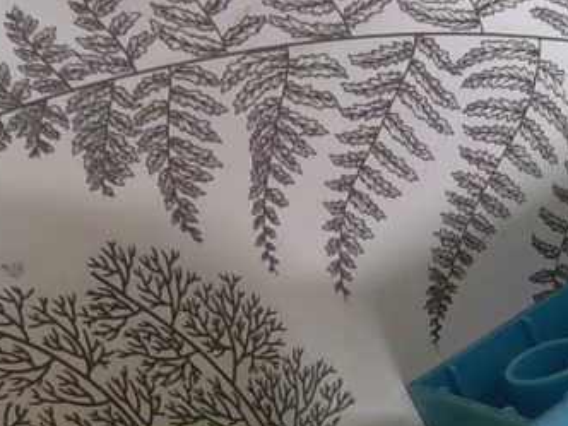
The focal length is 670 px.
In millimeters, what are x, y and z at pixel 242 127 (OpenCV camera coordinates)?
(-7, -13, 106)

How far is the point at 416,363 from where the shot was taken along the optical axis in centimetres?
11.1

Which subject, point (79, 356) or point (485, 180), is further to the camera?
point (485, 180)

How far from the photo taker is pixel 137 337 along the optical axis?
97 millimetres

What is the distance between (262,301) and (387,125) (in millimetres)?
36

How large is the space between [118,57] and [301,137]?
3.1 cm

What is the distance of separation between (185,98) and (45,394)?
0.161ft

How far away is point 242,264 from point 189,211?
1.2 centimetres

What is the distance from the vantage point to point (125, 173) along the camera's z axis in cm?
9.9

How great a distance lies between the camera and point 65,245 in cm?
9.5

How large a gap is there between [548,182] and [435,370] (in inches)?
1.57

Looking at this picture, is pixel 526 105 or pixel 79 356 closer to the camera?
pixel 79 356

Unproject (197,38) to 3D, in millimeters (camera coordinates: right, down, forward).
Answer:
(-14, -27, 105)

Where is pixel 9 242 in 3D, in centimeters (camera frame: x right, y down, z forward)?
(-4.0, 0.4, 9.3)

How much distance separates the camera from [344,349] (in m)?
0.11

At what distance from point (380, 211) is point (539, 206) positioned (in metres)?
0.03

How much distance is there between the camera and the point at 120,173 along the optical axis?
0.10 metres

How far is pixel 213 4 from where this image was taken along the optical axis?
4.18 inches

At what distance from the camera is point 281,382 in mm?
103

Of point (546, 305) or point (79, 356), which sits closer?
point (79, 356)

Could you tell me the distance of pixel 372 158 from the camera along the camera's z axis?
0.367ft
